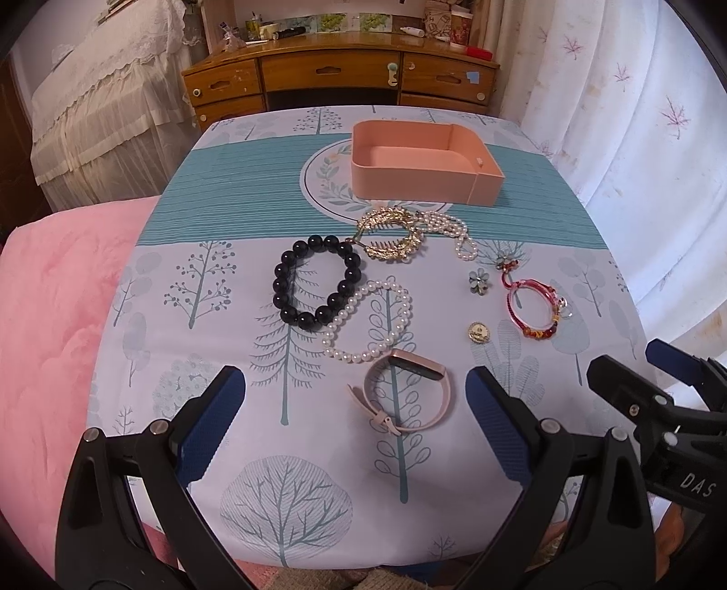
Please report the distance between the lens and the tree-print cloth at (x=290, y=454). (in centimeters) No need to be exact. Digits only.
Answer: 18
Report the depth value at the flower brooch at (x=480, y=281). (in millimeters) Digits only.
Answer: 252
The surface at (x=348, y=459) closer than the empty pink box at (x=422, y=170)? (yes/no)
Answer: Yes
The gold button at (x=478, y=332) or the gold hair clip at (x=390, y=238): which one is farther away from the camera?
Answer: gold hair clip
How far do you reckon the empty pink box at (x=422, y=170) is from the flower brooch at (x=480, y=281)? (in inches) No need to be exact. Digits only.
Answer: 5
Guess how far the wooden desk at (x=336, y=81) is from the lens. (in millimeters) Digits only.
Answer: 801
